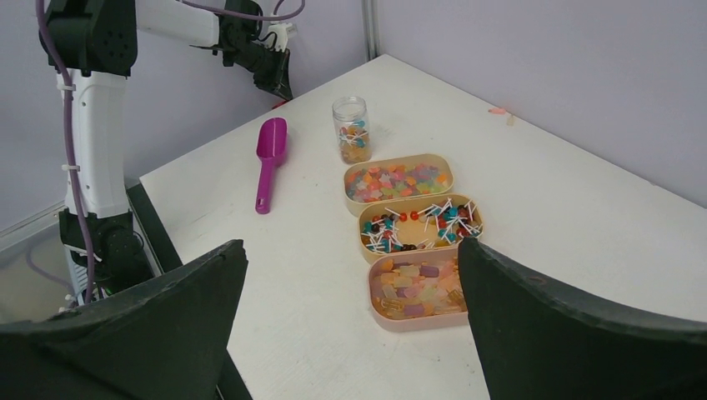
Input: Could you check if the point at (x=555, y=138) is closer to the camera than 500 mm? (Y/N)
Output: N.
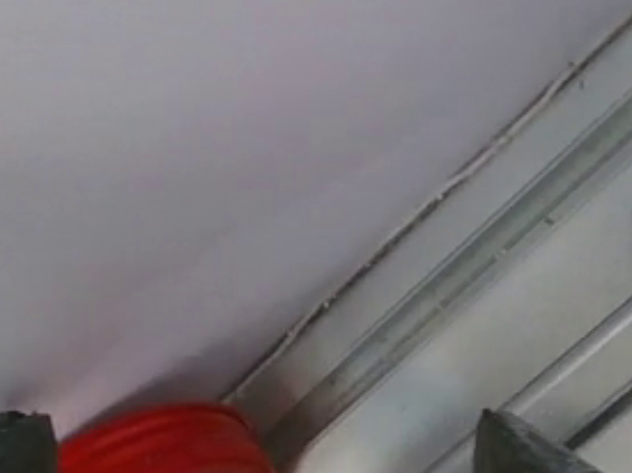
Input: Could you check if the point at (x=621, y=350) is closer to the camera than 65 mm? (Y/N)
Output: N.
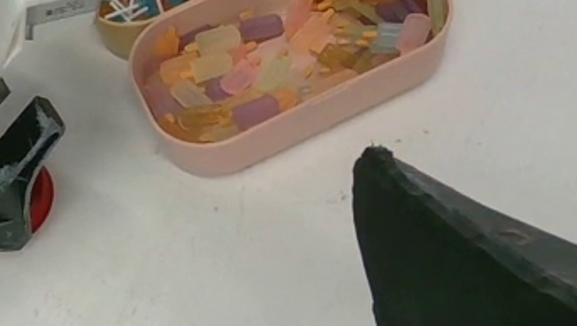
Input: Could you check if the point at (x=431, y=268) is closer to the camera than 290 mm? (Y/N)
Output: Y.
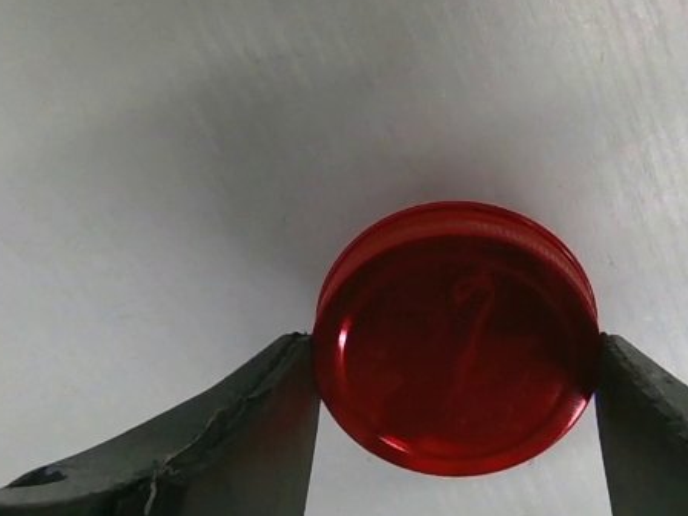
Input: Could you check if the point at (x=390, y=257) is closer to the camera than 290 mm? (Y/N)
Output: Y.
